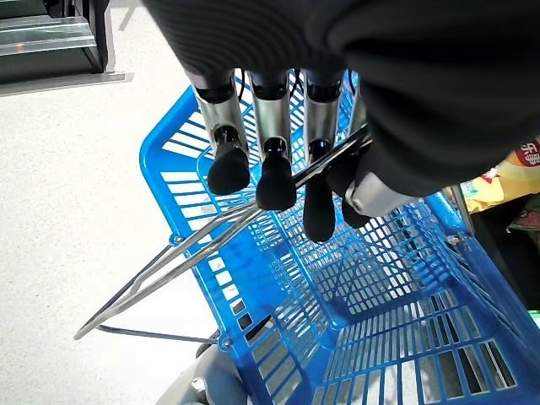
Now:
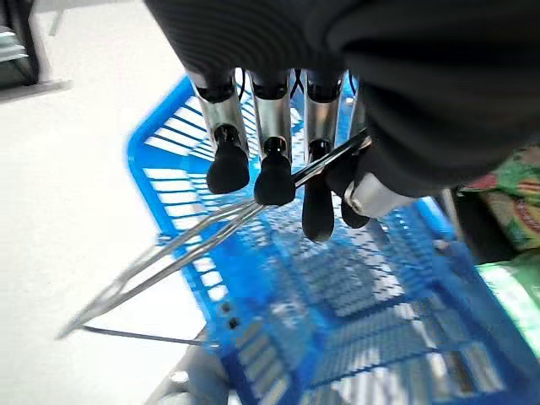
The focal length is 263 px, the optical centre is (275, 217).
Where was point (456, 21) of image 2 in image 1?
on the gripper
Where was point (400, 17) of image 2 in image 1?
on the gripper
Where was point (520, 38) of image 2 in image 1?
on the gripper
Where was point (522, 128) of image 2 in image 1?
on the gripper
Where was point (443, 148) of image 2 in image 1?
on the gripper
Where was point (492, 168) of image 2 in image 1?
on the gripper
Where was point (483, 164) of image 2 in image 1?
on the gripper
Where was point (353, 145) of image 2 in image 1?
on the gripper
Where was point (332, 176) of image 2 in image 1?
on the gripper
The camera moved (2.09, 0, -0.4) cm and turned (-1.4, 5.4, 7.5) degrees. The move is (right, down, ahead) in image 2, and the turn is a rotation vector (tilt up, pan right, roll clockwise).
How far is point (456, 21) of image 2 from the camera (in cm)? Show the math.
Match in image 1: it moves with the camera, so can't triangulate
Depth by eye ≈ 4.4 cm
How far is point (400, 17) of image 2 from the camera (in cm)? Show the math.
Match in image 1: it moves with the camera, so can't triangulate
Depth by eye ≈ 4.7 cm
